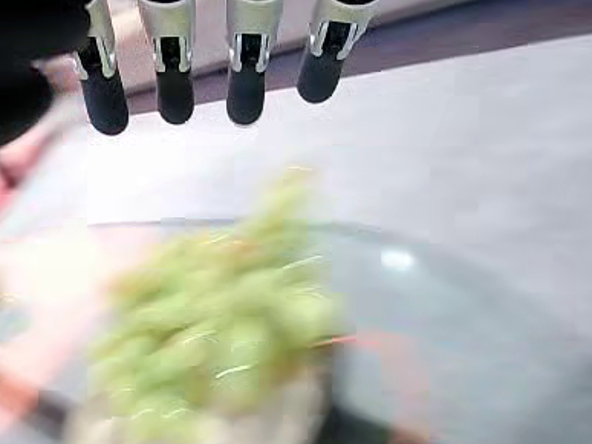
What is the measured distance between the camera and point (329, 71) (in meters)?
0.15

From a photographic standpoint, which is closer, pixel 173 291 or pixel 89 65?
pixel 89 65

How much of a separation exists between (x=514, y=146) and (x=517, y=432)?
0.45 metres

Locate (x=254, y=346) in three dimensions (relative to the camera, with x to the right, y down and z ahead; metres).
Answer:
(-0.025, 0.076, 0.291)

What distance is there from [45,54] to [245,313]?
248 mm

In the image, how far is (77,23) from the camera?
0.07 metres

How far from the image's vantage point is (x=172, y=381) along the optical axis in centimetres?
30.7

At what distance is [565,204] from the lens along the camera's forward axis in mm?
686

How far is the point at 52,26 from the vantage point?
6.3 cm

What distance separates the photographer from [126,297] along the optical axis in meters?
0.34

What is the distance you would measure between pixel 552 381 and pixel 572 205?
0.839 ft

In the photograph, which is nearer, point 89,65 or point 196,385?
point 89,65

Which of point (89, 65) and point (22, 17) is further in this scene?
point (89, 65)

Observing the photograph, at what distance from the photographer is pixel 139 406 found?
31.9 cm

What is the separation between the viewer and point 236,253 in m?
0.32

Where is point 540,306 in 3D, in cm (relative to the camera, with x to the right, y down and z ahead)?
(26.6, 9.6, 59.0)

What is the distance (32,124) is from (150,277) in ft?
0.87

